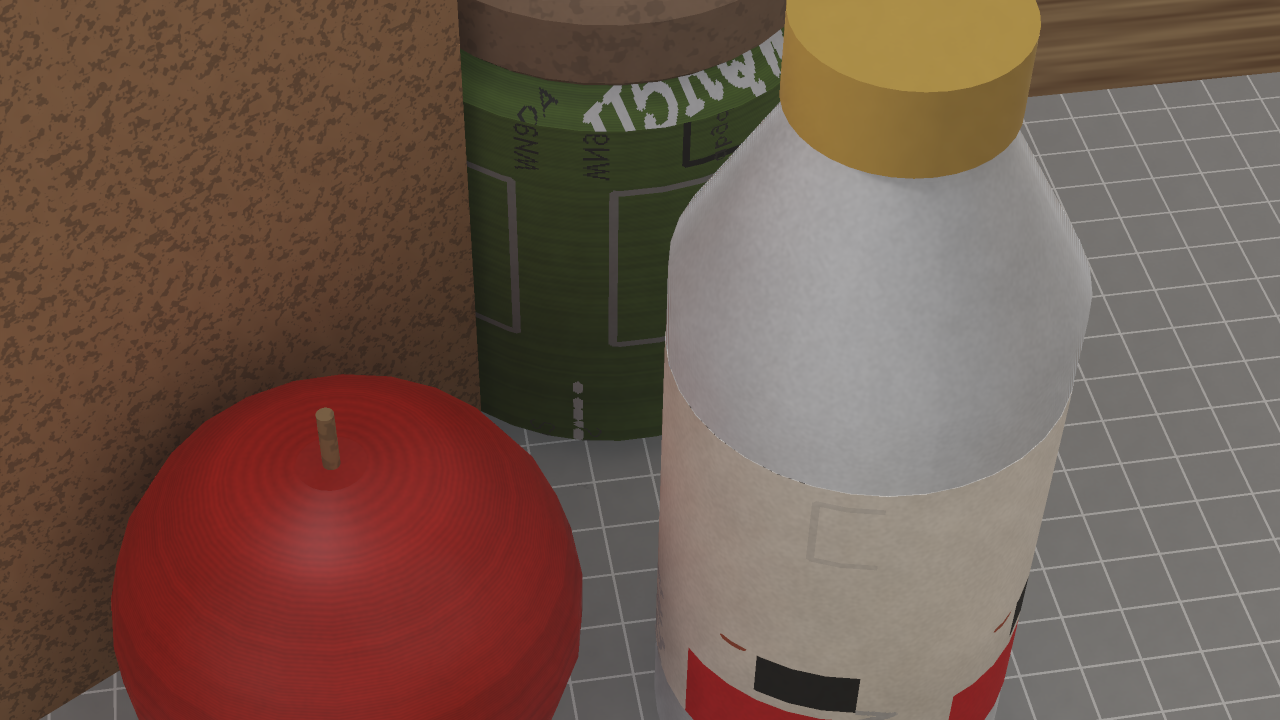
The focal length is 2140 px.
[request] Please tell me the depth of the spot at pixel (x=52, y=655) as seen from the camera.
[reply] 33.8 cm.
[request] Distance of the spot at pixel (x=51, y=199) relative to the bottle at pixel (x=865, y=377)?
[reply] 11.0 cm.
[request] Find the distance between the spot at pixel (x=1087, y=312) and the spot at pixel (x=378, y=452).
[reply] 9.9 cm.
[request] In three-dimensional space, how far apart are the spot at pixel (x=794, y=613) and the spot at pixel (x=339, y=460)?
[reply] 6.6 cm.
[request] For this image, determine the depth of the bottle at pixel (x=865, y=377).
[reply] 26.2 cm.
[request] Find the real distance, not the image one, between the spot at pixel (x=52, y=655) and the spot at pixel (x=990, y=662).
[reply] 14.6 cm.
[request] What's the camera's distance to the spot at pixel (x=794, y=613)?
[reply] 29.4 cm.
